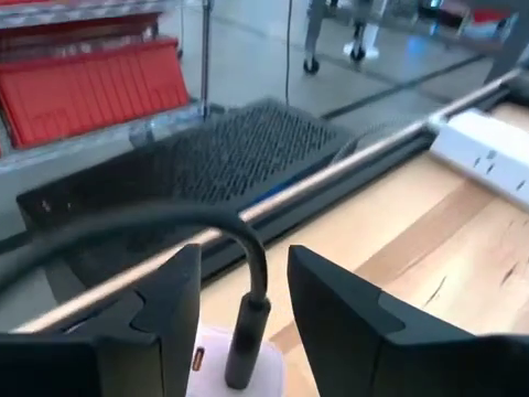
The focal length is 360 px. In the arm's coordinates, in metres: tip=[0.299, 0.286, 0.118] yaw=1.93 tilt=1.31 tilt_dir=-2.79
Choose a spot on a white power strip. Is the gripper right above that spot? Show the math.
White power strip: at (483, 145)
Spot straight below the gripper: below the image
Error right in the image: about 0.248 m
Error up in the image: about 0.227 m
Image right, in the arm's axes = (cos(yaw), sin(yaw)) = (cos(1.93), sin(1.93)) = (-0.352, 0.936)
Image up, in the arm's axes = (-sin(yaw), cos(yaw)) = (-0.936, -0.352)
Move = error right * image right + error up * image up = 0.248 * (-0.352, 0.936) + 0.227 * (-0.936, -0.352) = (-0.300, 0.152) m
Goal = tip + move = (0.299, 0.286) + (-0.300, 0.152) = (-0.001, 0.438) m
Length of the move = sqrt((-0.300)^2 + 0.152^2) = 0.336 m
Lined up (within 0.02 m)? 0.336 >= 0.02, so no
